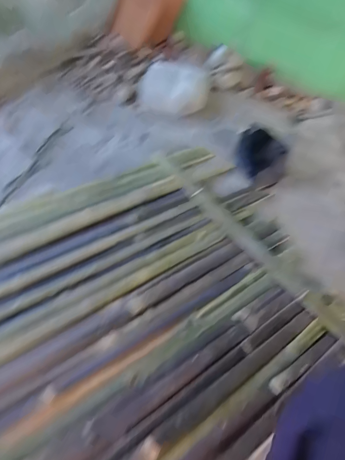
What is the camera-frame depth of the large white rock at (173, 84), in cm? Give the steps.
Edge pixels: (137, 88), (210, 88)
Physical span across the view ≈ 26.9 cm
Span in the image = 210 − 137 = 73 px
Focal length ≈ 320 px
Depth = focal length × physical span ÷ span in the image = 320 × 26.9 ÷ 73 = 117.9 cm
